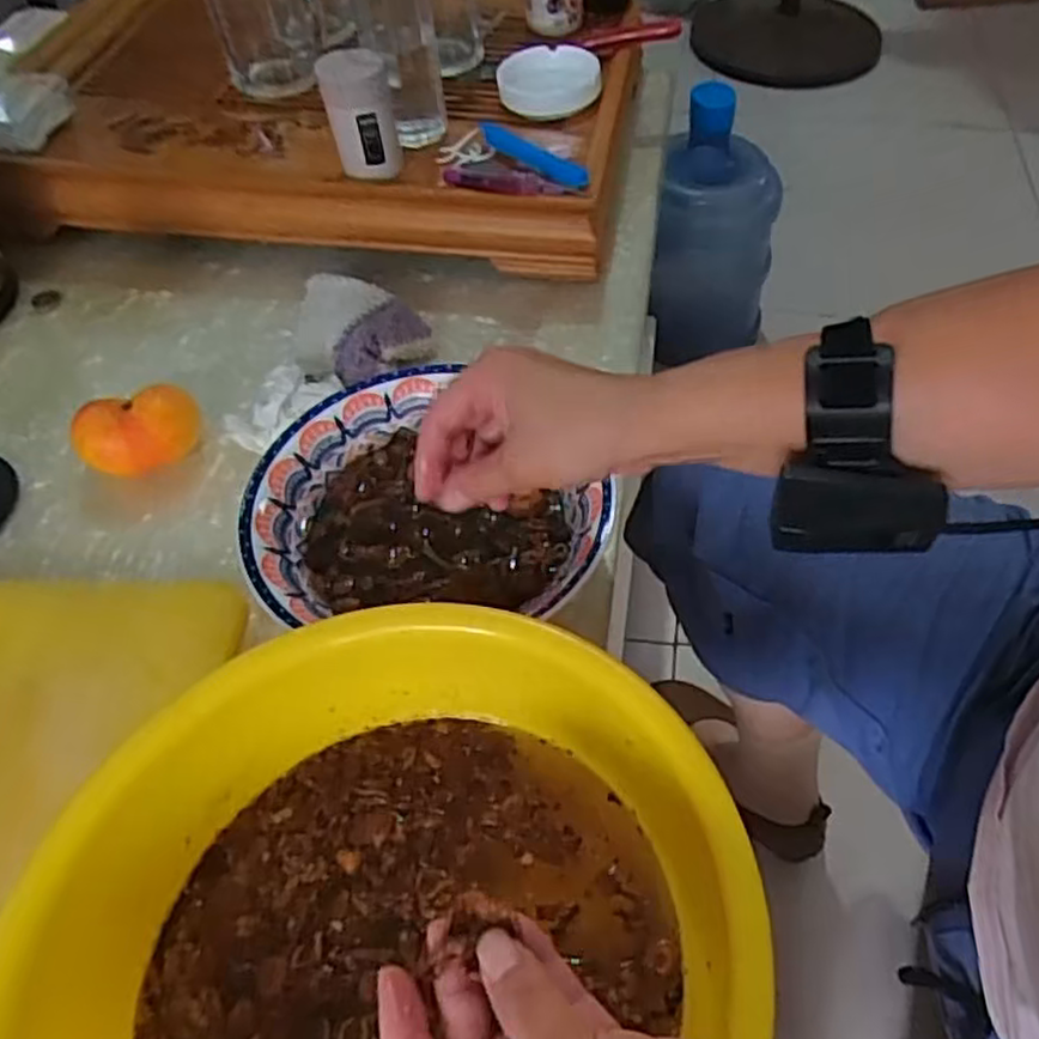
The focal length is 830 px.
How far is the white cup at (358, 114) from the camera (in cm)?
62.8
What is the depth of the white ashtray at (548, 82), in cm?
72.8
